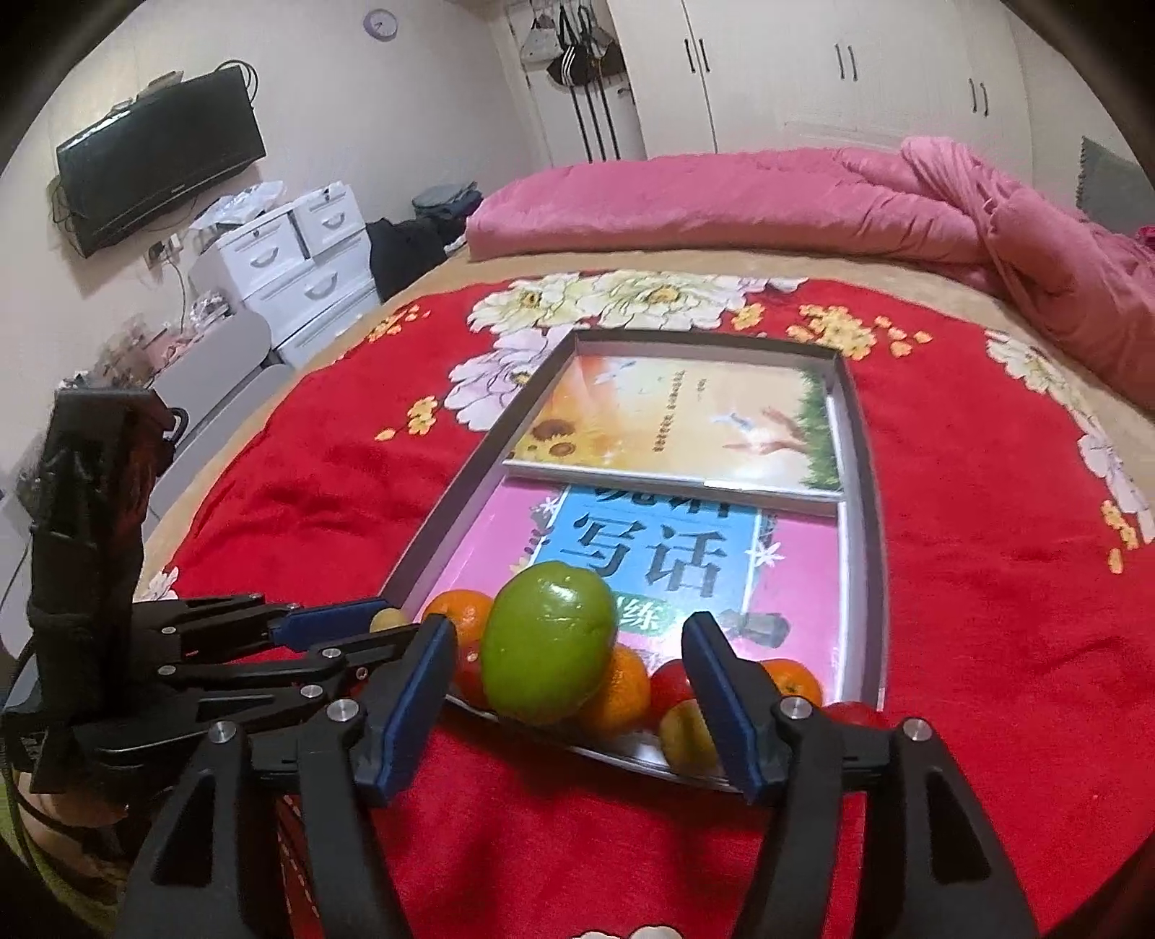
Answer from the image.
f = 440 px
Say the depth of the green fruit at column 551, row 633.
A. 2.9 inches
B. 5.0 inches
B. 5.0 inches
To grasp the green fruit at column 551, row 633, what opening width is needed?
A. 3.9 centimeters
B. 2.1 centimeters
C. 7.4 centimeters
A. 3.9 centimeters
